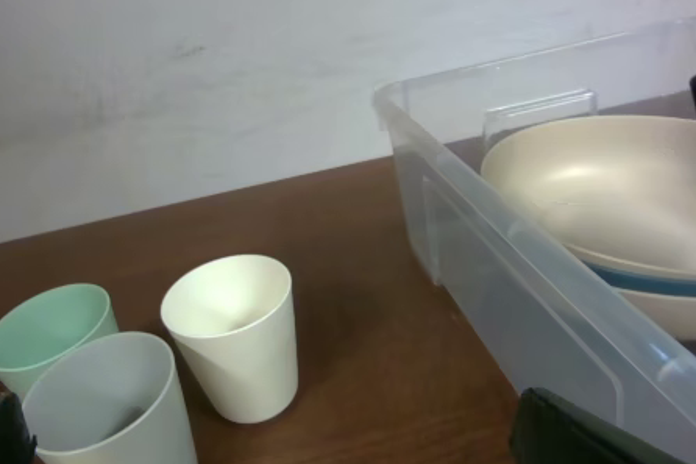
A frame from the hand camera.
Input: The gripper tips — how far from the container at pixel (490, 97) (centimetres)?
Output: 36.5 centimetres
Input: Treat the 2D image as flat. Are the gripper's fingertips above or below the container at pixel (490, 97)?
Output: below
